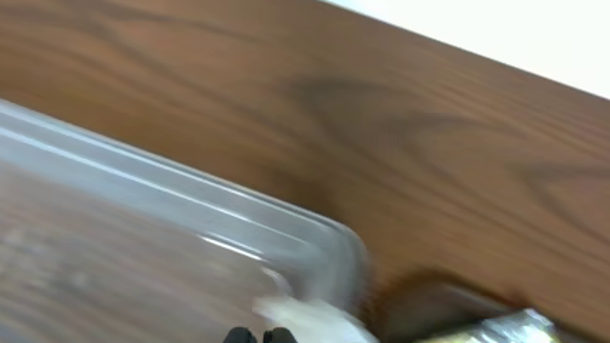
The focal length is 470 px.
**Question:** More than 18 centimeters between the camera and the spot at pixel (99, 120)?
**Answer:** Yes.

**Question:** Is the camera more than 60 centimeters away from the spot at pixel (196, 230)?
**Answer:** No.

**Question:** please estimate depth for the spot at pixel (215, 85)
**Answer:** 38.0 centimeters.

